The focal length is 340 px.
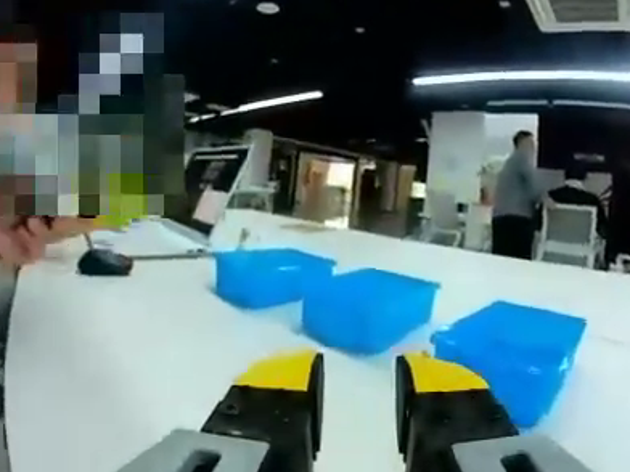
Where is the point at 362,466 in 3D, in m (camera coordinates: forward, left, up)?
(0.181, -0.024, -0.151)

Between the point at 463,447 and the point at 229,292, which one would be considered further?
the point at 229,292

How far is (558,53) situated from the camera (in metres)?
2.326

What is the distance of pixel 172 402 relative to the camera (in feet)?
0.741

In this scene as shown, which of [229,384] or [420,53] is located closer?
[229,384]

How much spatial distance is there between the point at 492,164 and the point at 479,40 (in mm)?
1563

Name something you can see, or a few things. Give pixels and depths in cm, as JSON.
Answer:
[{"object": "dark mouse", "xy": [105, 262], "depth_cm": 47.0}]

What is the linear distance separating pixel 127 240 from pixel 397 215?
13.739 feet

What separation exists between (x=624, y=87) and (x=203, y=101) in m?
6.104

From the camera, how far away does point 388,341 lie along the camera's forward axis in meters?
0.358

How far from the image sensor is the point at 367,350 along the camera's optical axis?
1.130 feet

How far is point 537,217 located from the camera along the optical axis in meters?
2.242

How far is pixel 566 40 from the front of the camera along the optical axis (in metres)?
2.054

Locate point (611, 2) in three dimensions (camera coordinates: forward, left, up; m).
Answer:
(1.198, -1.990, 1.552)

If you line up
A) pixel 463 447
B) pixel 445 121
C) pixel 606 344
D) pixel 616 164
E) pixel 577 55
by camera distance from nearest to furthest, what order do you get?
1. pixel 463 447
2. pixel 606 344
3. pixel 577 55
4. pixel 616 164
5. pixel 445 121

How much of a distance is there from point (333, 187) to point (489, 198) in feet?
6.973

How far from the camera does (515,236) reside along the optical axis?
7.592 ft

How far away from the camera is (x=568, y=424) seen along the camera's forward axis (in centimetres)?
18.7
